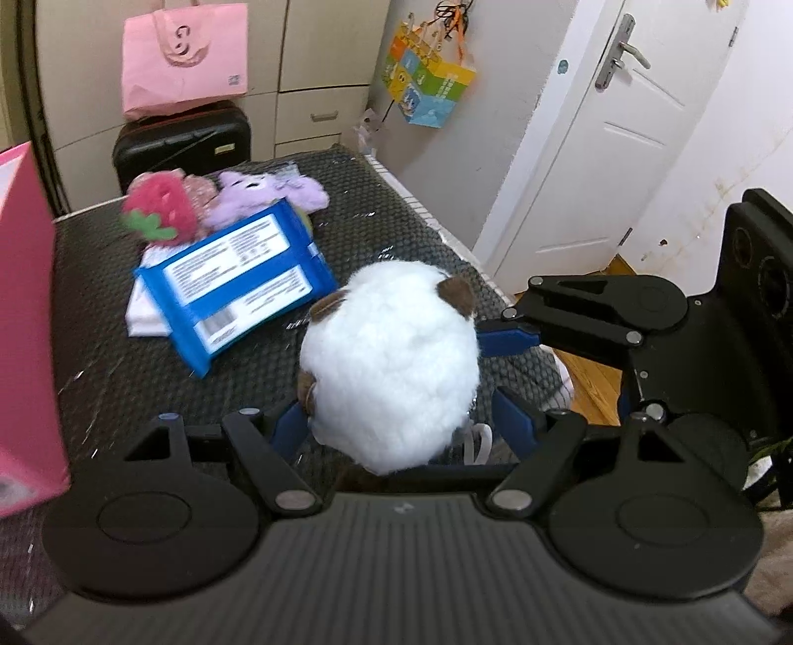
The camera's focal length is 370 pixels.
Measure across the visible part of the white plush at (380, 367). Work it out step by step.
Actual size ≈ 6.4 cm
Endpoints: (299, 367), (479, 367)
Size in the image = 479 - 299 = 180 px
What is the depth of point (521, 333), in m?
0.174
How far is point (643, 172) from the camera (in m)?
1.073
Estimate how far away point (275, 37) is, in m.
0.790
